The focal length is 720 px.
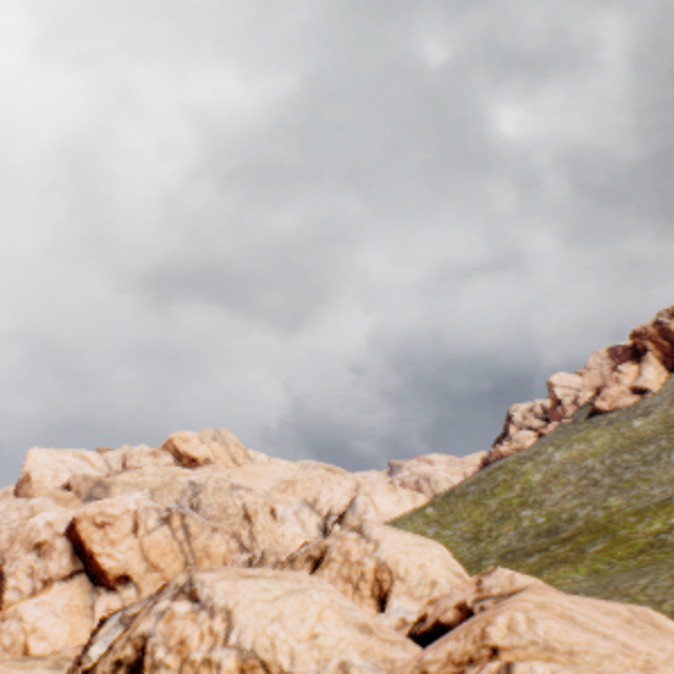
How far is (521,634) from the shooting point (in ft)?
51.8

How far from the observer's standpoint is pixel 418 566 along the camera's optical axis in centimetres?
3435

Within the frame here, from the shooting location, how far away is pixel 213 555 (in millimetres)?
73257

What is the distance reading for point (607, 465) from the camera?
8154cm

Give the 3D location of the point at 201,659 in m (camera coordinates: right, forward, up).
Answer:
(-3.89, 19.99, -9.04)

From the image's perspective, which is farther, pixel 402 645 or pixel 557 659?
pixel 402 645

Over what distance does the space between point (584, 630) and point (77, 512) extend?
64.9 meters

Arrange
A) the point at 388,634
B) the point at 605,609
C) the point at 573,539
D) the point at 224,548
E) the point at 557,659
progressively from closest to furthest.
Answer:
the point at 557,659 < the point at 605,609 < the point at 388,634 < the point at 573,539 < the point at 224,548

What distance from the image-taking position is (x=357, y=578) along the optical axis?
34.3 metres

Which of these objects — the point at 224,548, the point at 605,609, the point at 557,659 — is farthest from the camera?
the point at 224,548

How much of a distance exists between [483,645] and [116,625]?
15.8 metres

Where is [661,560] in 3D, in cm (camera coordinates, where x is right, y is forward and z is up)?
(1692, 4065, -1197)

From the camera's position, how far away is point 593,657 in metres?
16.0

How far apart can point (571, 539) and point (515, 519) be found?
68.4 feet

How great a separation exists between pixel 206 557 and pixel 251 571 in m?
51.9

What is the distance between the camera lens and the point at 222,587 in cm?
2231

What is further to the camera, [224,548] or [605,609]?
[224,548]

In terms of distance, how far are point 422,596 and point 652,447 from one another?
59296 millimetres

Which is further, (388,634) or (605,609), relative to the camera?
(388,634)

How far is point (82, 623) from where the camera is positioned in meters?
66.5

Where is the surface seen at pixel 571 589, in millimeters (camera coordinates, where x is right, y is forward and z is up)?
(11156, 36912, -12435)

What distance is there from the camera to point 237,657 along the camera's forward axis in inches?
774

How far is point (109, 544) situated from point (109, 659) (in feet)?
174
